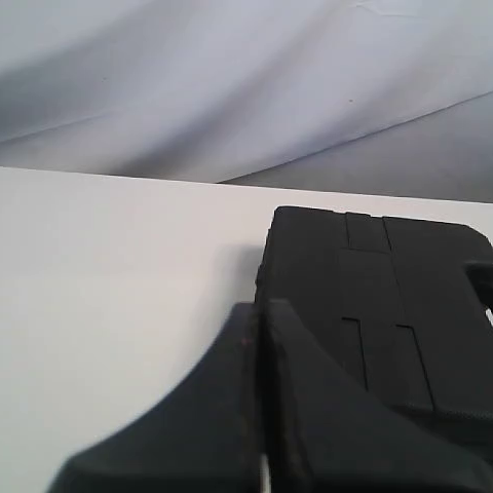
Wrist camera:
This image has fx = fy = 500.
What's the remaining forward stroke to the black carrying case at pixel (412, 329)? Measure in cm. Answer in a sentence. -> That'd be 21.0 cm.
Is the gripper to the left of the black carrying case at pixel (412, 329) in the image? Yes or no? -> yes
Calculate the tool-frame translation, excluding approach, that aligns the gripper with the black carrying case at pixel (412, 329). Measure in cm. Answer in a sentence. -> It's 10.9 cm right and 12.5 cm down.
